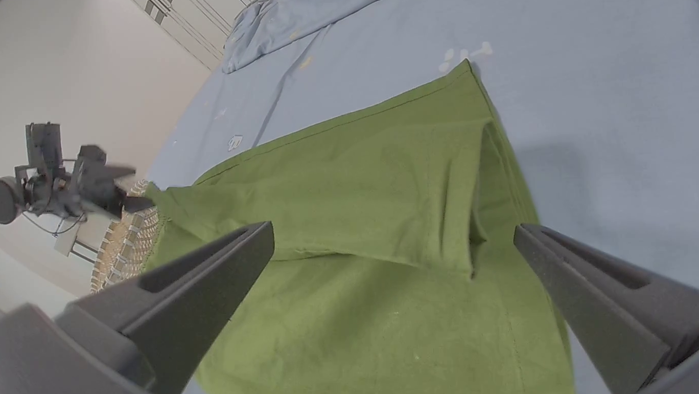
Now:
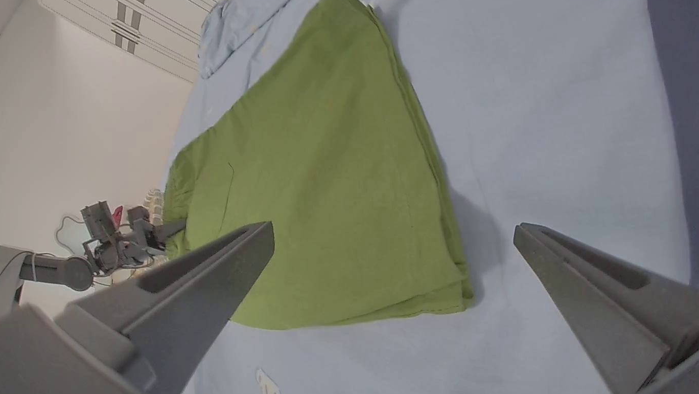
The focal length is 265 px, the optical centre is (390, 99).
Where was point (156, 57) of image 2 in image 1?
[181, 34]
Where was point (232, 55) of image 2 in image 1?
[261, 58]
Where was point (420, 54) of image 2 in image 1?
[541, 148]
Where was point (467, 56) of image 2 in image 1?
[609, 170]
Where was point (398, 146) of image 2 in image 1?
[506, 272]
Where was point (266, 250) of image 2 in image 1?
on the gripper
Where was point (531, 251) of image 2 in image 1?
on the gripper
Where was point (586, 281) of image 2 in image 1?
on the gripper
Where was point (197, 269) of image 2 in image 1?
on the gripper
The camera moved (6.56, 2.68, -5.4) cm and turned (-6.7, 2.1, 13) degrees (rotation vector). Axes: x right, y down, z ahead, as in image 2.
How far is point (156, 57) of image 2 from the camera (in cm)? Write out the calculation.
Match in image 1: (181, 34)
Lens distortion: too large to triangulate
Depth by eye ≈ 168.4 cm
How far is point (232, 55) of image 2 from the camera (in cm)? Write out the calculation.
Match in image 1: (261, 58)
Lens distortion: too large to triangulate
Depth by eye ≈ 70.8 cm
